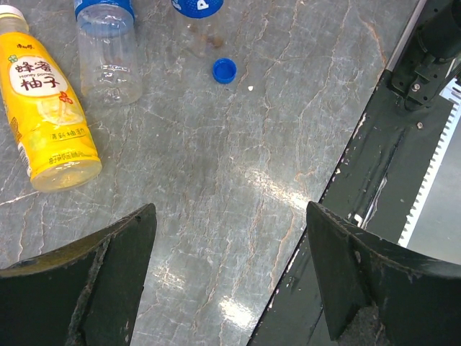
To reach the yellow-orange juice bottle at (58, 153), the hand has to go left.
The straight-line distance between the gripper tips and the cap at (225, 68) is 27.1 cm.
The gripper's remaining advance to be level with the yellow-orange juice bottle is 11.0 cm.
